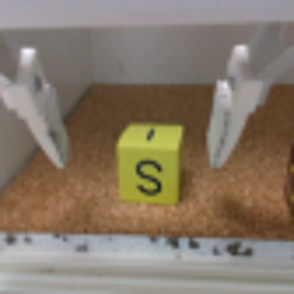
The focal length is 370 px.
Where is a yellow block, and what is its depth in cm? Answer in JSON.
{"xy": [148, 155], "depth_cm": 19.1}
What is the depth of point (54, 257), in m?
0.185
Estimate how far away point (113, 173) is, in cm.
23.8
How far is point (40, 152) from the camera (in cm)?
26.8
